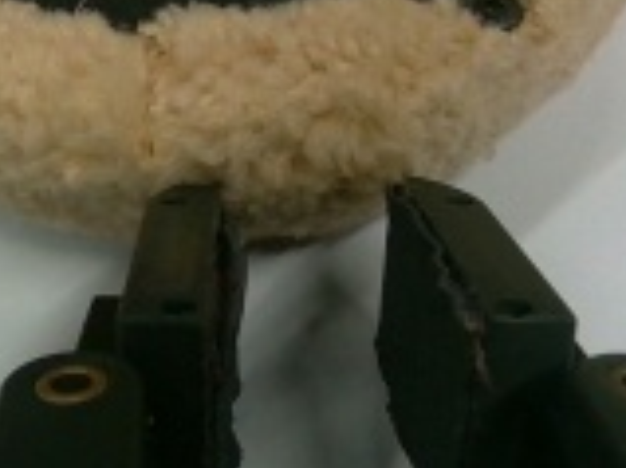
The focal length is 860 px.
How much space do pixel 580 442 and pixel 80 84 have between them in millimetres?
55

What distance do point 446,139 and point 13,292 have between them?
0.210 feet

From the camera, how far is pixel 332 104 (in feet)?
0.276

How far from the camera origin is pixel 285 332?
0.375 ft

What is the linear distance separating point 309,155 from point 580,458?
0.039 meters

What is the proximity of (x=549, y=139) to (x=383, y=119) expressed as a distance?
0.050m

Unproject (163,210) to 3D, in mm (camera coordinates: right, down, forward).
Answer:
(-15, -2, 82)

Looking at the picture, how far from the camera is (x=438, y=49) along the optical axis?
0.087 meters

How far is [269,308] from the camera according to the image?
0.379 feet

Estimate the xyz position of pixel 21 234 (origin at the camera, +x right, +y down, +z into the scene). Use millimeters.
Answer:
(-42, 0, 120)

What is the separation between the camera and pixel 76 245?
0.120m

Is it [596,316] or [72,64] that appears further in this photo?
[596,316]

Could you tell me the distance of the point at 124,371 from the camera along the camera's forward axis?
2.56 inches

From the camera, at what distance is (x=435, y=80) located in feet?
0.286

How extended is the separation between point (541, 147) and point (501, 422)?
0.211 ft

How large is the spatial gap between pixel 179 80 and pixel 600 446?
1.96 inches

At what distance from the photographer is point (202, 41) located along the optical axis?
84 millimetres

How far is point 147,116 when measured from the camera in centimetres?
8.3

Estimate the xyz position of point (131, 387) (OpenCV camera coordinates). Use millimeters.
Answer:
(-14, 12, 63)
